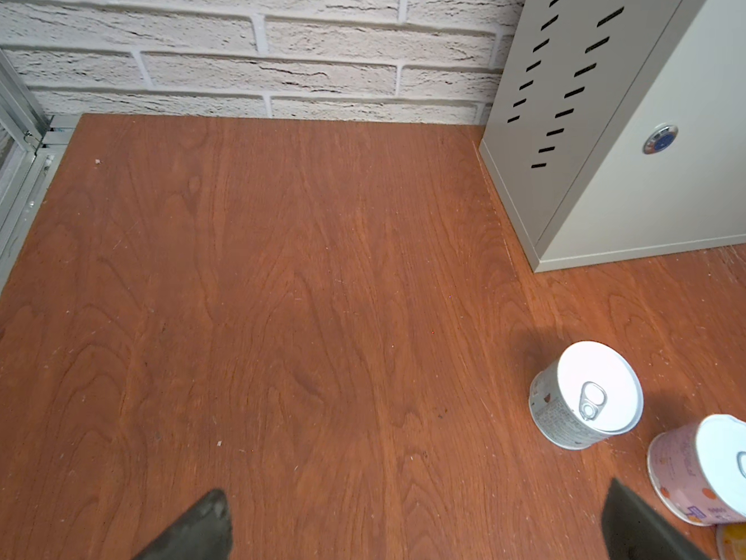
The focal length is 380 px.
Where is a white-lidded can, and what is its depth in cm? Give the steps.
Location: (586, 397)
Opposite edges: (532, 414), (635, 374)
Span in pixels = sqrt((635 - 532)^2 + (414 - 374)^2) = 110 px
Physical span: about 9.5 cm
Distance = focal length * physical span / span in pixels = 380 * 9.5 / 110 = 32.8 cm
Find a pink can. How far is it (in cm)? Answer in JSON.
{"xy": [716, 472], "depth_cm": 29.7}
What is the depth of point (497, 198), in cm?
50.8
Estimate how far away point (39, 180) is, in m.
0.439
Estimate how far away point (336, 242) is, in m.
0.434
